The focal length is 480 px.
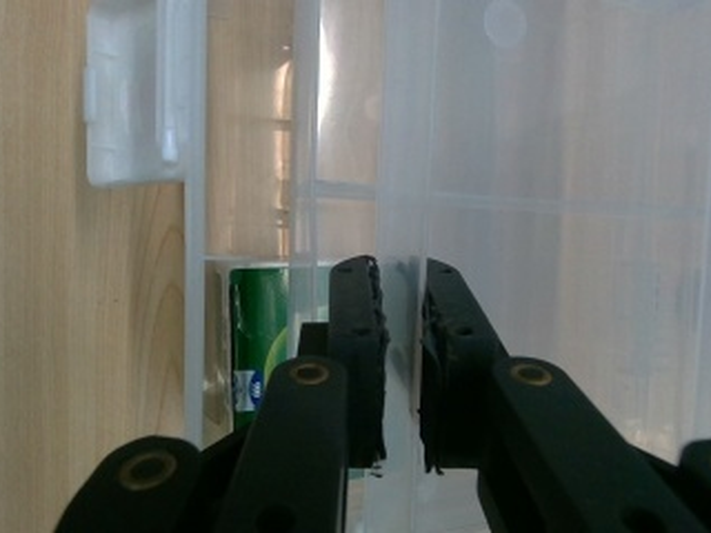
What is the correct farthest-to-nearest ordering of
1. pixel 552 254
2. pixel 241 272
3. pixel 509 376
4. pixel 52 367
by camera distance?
pixel 52 367 → pixel 552 254 → pixel 241 272 → pixel 509 376

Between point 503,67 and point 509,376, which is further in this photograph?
point 503,67

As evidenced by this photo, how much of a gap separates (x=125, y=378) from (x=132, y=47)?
0.149m

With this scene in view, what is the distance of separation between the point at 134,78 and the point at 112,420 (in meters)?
0.157

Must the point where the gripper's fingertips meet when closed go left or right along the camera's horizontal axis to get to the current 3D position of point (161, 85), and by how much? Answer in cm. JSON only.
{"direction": "left", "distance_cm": 6.5}

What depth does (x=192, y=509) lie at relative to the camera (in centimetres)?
5.4

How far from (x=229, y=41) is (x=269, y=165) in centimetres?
6.5

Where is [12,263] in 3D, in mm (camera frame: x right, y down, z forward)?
(-153, -1, 211)

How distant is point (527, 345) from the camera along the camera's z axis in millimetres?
191

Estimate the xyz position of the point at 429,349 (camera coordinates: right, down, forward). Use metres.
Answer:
(0.013, 0.015, 0.086)

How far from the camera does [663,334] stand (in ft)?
0.697

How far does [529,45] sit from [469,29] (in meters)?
0.025

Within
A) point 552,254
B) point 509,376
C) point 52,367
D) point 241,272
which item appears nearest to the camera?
point 509,376

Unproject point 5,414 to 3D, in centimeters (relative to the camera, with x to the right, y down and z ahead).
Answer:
(-15.6, 6.6, 21.2)

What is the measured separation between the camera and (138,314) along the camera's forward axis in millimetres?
232

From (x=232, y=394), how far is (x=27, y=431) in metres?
0.115

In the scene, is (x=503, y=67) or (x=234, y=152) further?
(x=234, y=152)

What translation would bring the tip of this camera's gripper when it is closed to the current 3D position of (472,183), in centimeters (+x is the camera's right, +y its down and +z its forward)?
(3.7, -3.8, 6.9)

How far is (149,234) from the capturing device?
0.232m

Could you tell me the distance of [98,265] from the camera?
22.5cm

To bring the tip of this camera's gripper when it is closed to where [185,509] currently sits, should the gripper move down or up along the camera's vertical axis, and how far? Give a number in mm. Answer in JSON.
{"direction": "down", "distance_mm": 20}

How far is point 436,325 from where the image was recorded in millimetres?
85

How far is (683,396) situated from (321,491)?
0.229m

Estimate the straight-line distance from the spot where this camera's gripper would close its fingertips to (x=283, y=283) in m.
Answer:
0.072

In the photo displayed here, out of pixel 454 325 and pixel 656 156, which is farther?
pixel 656 156

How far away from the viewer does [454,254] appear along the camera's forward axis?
0.591 feet

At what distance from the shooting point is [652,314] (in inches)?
8.24
